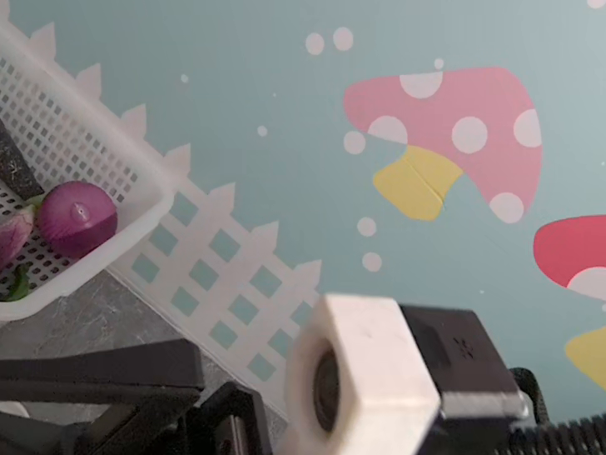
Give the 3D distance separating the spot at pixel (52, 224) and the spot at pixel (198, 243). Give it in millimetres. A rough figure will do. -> 150 mm
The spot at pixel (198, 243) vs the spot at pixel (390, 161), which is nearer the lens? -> The spot at pixel (390, 161)
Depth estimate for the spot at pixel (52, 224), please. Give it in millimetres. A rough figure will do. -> 572 mm
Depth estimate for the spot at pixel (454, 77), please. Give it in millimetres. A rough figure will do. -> 488 mm
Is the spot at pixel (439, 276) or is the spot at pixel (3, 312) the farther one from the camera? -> The spot at pixel (439, 276)
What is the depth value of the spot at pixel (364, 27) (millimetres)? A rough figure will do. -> 499 mm
